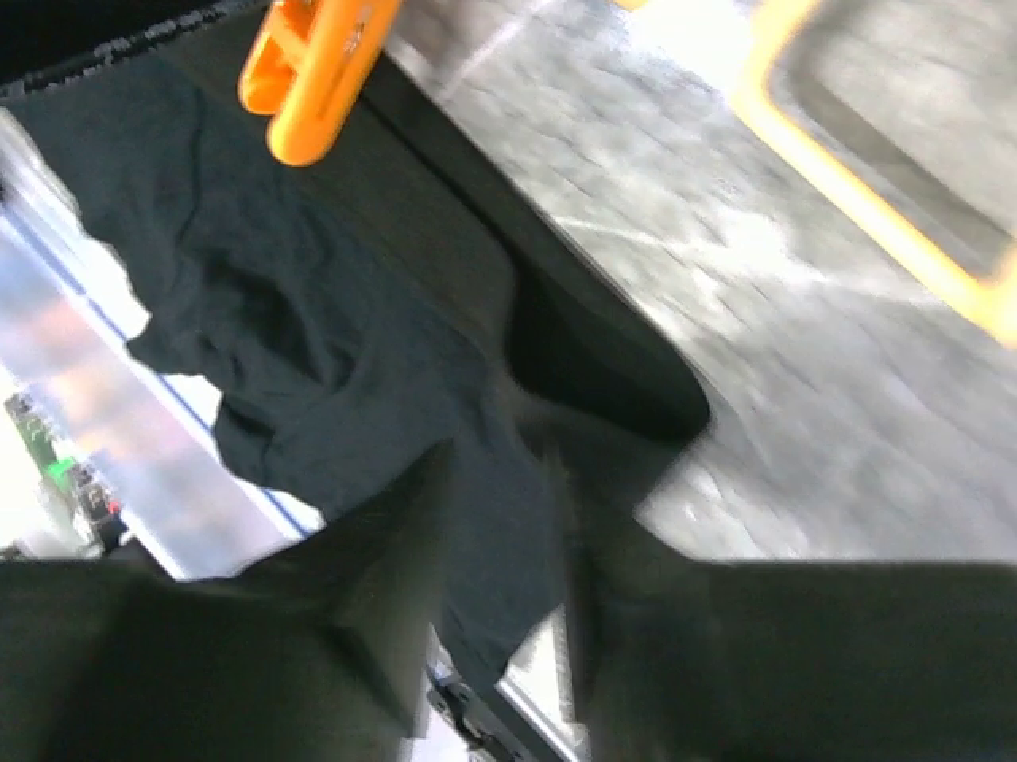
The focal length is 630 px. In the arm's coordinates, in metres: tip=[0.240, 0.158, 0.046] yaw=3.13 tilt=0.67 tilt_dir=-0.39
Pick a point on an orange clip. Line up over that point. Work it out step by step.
Orange clip: at (315, 48)
Where the gripper would land: (540, 417)
Error right in the image: about -0.048 m
Error up in the image: about 0.083 m
Image right, in the arm's axes = (cos(yaw), sin(yaw)) = (cos(3.13), sin(3.13)) = (-1.000, 0.012)
Image up, in the arm's axes = (-sin(yaw), cos(yaw)) = (-0.012, -1.000)
Move = error right * image right + error up * image up = -0.048 * (-1.000, 0.012) + 0.083 * (-0.012, -1.000) = (0.047, -0.084) m
New position = tip + move = (0.240, 0.158) + (0.047, -0.084) = (0.287, 0.074) m
Length of the move = sqrt(0.047^2 + (-0.084)^2) = 0.096 m
Lined up before the move (within 0.02 m)? 0.096 >= 0.02, so no
